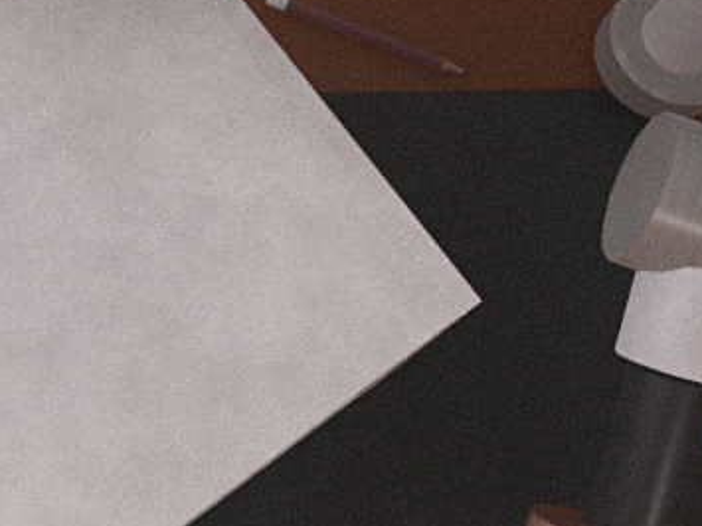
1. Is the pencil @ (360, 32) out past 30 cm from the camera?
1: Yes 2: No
1
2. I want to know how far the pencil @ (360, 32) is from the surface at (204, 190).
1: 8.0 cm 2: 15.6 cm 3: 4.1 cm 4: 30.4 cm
4
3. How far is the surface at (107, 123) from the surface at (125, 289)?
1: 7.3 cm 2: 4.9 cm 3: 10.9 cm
1
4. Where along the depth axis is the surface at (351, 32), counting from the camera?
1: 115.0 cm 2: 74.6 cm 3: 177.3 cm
2
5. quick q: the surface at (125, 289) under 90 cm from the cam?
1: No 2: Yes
2
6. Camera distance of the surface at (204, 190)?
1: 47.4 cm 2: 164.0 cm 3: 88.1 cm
1
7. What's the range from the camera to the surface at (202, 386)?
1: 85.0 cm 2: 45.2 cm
2
